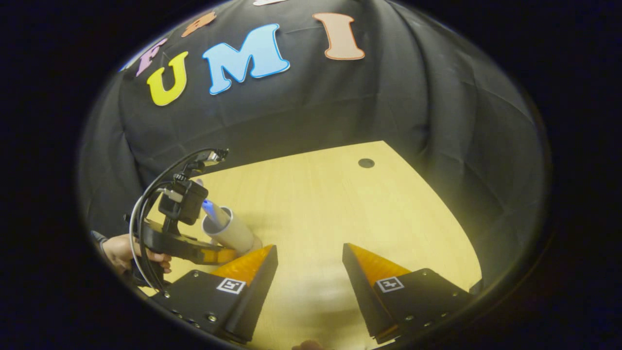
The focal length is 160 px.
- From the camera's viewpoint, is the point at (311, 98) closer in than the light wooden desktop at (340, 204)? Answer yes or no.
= No
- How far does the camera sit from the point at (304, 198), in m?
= 0.395
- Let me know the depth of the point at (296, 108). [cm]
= 49.9
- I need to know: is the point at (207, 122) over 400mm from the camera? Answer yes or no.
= Yes
